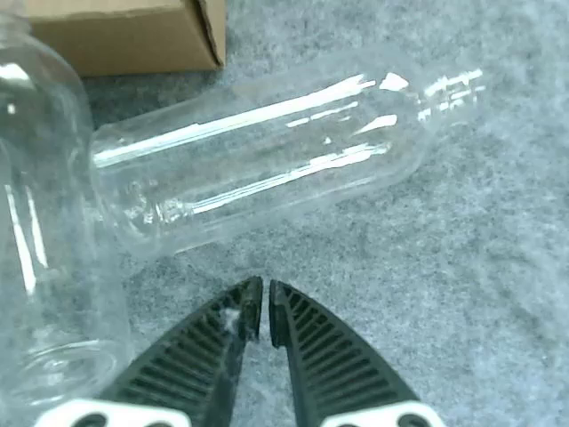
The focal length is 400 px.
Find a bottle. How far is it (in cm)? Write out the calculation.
Position in the image: (190, 173)
Edge pixels: (101, 201), (480, 81)
Size in the image = √((480 − 101)² + (201 − 81)²) = 398 px
Actual size ≈ 14.1 cm
Depth = focal length × actual size / size in the image = 400 × 14.1 / 398 = 14.2 cm
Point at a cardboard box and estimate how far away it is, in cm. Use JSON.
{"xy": [105, 37], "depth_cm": 11.9}
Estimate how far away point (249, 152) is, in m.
0.143
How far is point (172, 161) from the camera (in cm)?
14.4
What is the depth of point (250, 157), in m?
0.142
